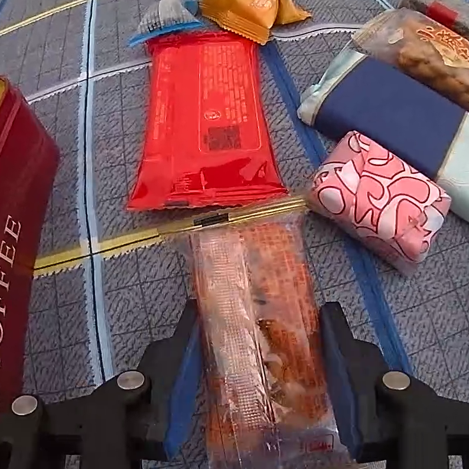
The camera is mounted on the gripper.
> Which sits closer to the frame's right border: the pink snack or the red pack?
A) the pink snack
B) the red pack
A
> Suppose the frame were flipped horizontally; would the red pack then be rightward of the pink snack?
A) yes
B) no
A
